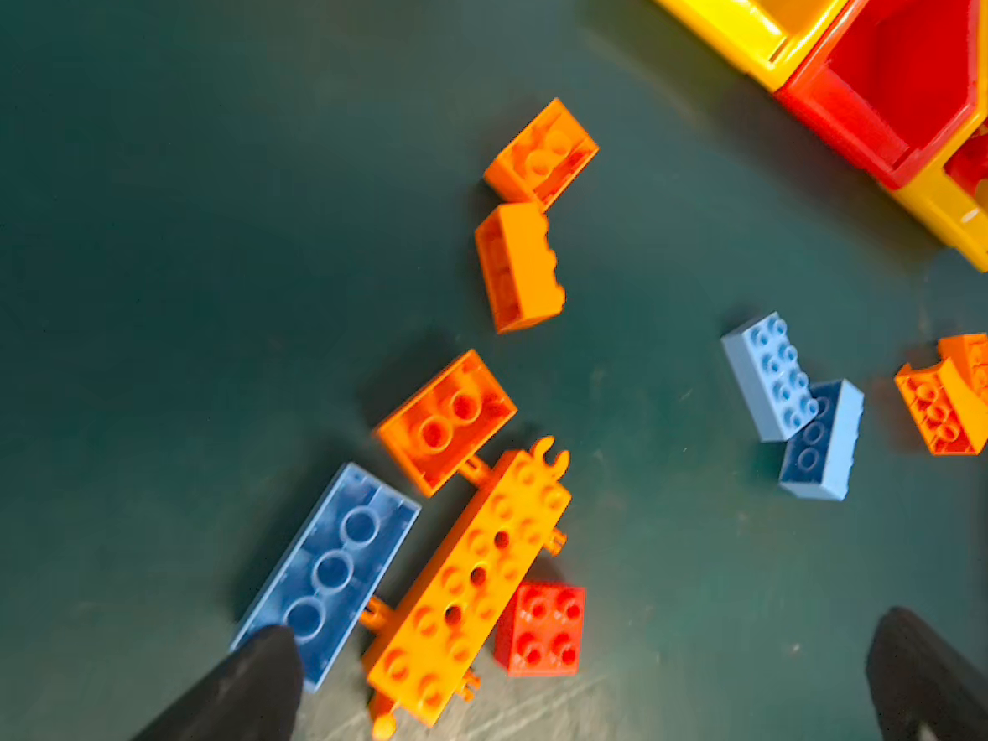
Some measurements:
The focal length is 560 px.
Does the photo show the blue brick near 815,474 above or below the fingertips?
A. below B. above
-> B
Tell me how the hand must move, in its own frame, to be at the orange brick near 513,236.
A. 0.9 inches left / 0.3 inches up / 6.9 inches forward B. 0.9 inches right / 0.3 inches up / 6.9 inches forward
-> A
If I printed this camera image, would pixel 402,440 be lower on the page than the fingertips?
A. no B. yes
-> A
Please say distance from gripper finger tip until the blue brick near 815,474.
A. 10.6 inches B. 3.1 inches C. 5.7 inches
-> A
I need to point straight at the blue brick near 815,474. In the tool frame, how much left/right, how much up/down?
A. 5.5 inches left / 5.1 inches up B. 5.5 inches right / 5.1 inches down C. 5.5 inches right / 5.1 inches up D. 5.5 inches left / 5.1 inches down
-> B
